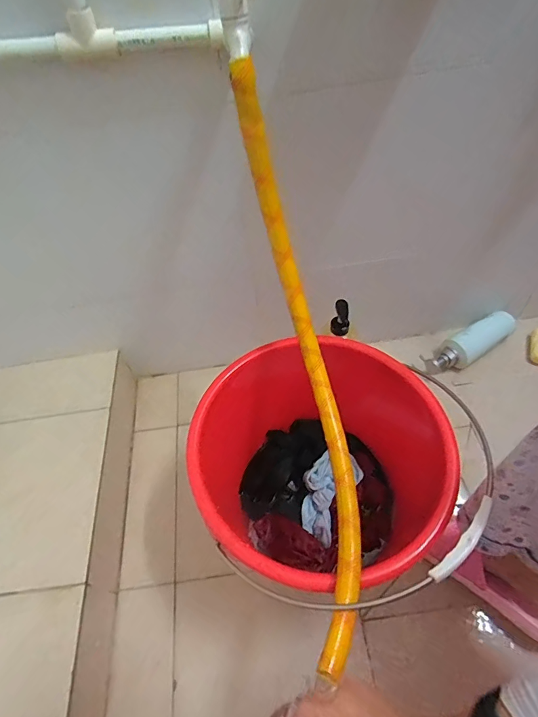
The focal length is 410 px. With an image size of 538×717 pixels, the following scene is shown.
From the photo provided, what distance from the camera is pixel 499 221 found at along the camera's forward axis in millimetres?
902

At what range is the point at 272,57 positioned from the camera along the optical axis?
56.2cm

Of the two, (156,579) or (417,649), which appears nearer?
(417,649)

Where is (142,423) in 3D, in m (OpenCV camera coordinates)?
(-0.275, 0.143, 0.892)

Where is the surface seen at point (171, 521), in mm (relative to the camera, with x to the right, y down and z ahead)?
(-181, 304, 764)

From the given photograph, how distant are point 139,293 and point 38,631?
576 mm

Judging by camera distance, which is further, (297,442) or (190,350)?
(190,350)

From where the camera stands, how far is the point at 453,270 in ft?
3.358

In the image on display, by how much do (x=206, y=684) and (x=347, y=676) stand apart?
0.354m

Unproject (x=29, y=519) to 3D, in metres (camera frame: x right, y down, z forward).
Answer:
(-0.397, 0.267, 0.678)

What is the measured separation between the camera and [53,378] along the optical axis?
851mm

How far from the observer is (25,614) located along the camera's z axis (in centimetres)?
59.1

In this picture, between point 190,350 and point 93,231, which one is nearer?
point 93,231

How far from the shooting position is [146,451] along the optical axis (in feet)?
2.780

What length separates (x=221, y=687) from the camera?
0.610 meters

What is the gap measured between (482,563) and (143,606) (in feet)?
1.778

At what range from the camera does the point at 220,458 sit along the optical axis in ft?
2.296

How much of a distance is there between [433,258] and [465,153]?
28.1 cm

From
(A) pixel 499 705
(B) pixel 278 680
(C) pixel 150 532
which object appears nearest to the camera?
(A) pixel 499 705

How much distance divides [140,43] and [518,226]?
32.46 inches

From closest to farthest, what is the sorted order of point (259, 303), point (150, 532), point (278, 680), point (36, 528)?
point (278, 680)
point (36, 528)
point (150, 532)
point (259, 303)

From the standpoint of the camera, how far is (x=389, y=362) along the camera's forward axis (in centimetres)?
57.6

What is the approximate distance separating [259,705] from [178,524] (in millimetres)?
298
